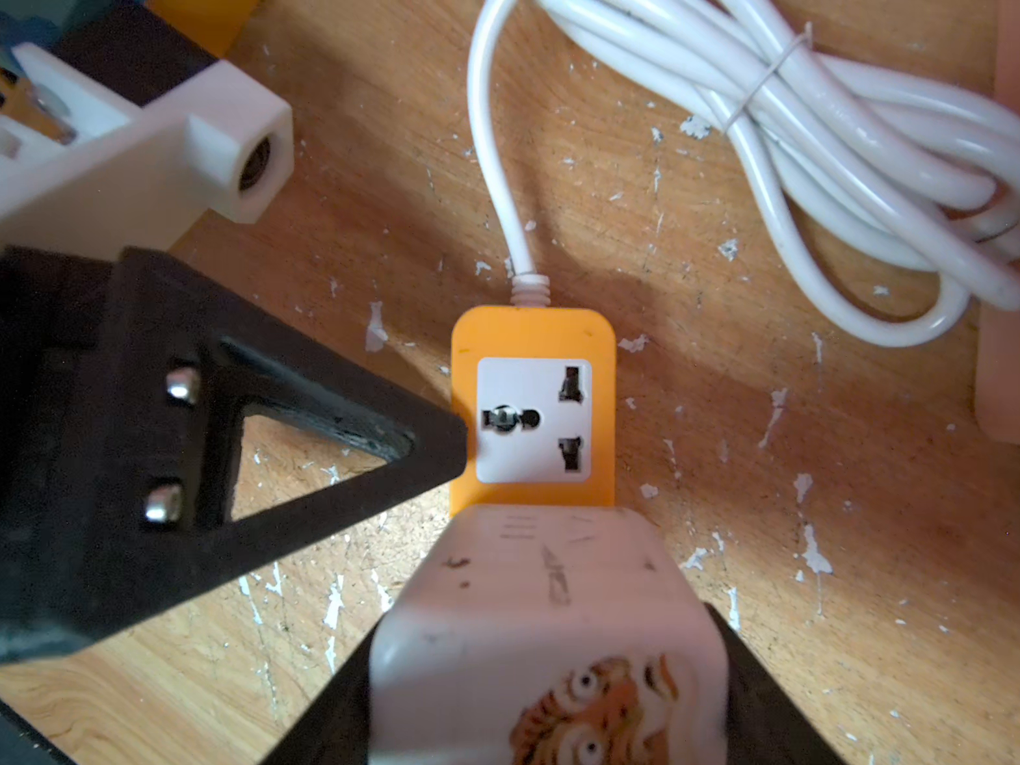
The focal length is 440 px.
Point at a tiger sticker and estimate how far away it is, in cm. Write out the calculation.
Pixel: (602, 726)
Edges: (520, 717), (684, 717)
Apparent size = 684 − 520 = 164 px
Physical size ≈ 2.5 cm
Depth = focal length × physical size ÷ apparent size = 440 × 2.5 ÷ 164 = 6.7 cm
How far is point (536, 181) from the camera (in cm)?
16.5
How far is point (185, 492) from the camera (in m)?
0.078
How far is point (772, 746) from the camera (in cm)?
6.2
